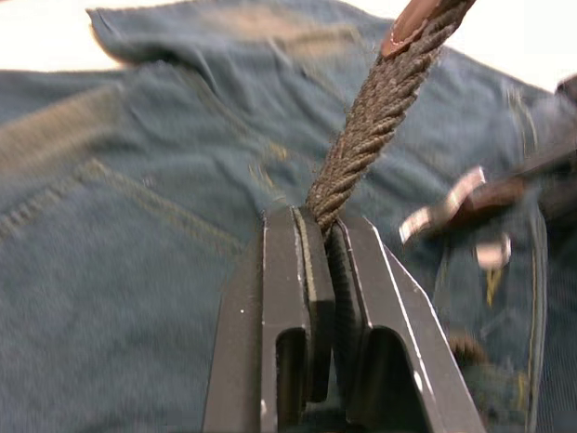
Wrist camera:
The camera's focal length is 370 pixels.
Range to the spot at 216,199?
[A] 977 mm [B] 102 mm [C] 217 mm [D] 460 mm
C
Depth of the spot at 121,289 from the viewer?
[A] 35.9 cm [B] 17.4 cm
B
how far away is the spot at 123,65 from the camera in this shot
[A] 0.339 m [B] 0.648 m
A
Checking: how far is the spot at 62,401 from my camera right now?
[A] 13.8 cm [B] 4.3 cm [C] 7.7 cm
A
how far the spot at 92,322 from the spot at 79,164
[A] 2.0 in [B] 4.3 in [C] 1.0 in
B
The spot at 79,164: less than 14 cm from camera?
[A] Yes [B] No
B
